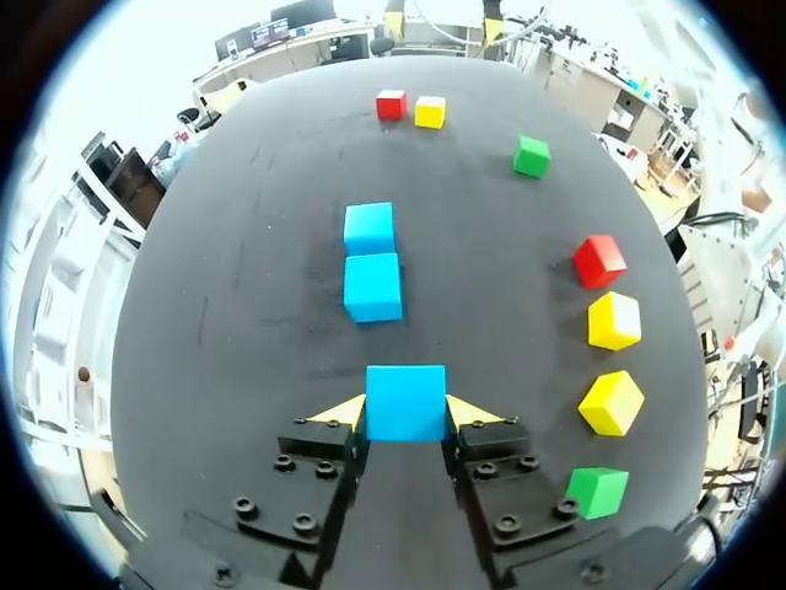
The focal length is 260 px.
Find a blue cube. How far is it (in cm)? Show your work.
Position in the image: (370, 232)
Edge pixels: (344, 231), (393, 227)
Size in pixels = sqrt((393 - 344)^2 + (231 - 227)^2) = 49 px
Real size ≈ 3.0 cm
Depth = focal length * real size / size in pixels = 260 * 3.0 / 49 = 15.9 cm
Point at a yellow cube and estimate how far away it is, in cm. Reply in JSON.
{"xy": [615, 322], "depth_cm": 12.5}
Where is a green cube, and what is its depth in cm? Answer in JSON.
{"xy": [533, 156], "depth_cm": 19.4}
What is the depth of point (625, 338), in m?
0.125
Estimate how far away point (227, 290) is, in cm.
17.2
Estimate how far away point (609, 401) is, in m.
0.108
